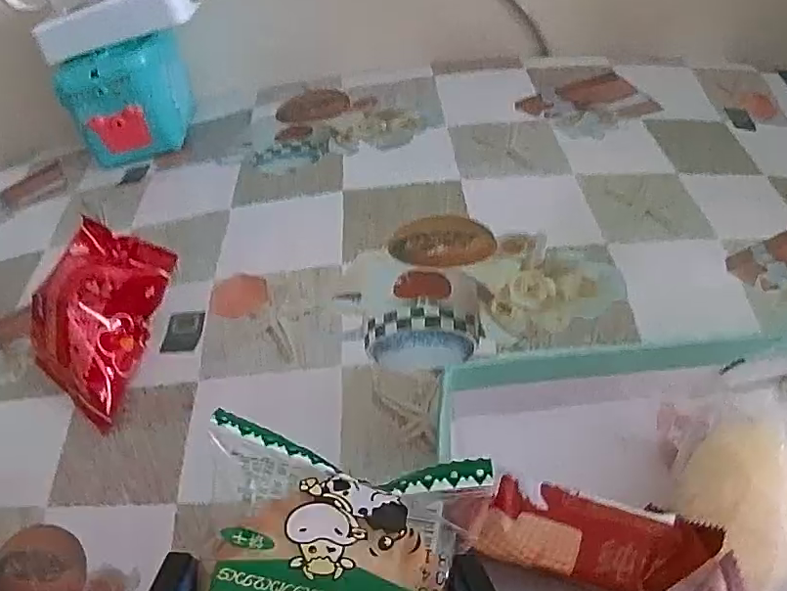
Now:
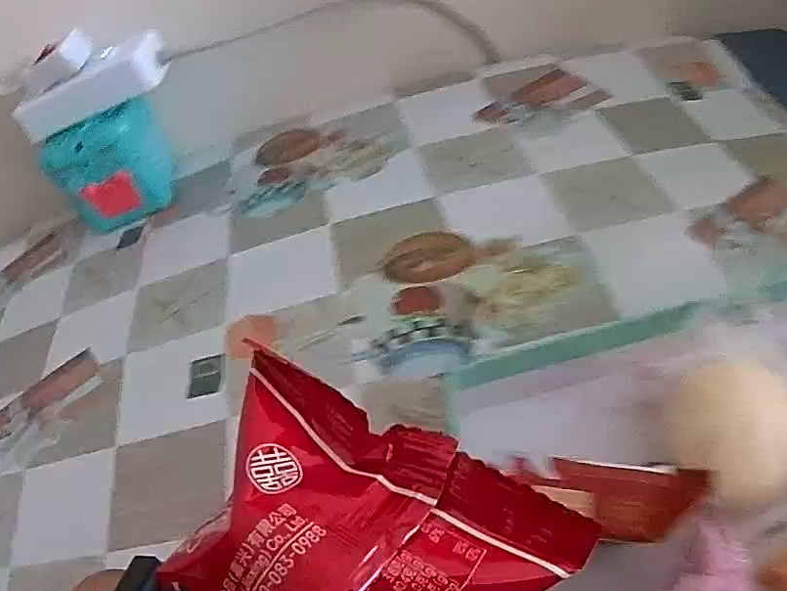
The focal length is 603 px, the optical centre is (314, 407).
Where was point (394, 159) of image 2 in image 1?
[423, 134]
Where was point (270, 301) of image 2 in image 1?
[266, 263]
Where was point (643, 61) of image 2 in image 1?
[700, 80]
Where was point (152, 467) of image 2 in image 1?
[108, 421]
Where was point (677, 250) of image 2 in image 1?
[710, 280]
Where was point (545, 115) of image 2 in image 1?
[589, 117]
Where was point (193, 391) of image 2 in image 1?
[167, 347]
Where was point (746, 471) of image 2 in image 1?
[755, 536]
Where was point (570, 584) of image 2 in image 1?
out of view
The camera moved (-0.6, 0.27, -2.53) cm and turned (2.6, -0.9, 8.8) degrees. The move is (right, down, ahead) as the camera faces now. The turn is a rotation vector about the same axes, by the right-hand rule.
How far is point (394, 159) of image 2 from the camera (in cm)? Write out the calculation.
In image 1: (423, 134)
Lens distortion: too large to triangulate
Estimated depth ~ 37.3 cm
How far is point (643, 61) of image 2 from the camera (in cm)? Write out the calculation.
In image 1: (700, 80)
Lens distortion: too large to triangulate
Estimated depth ~ 35.4 cm
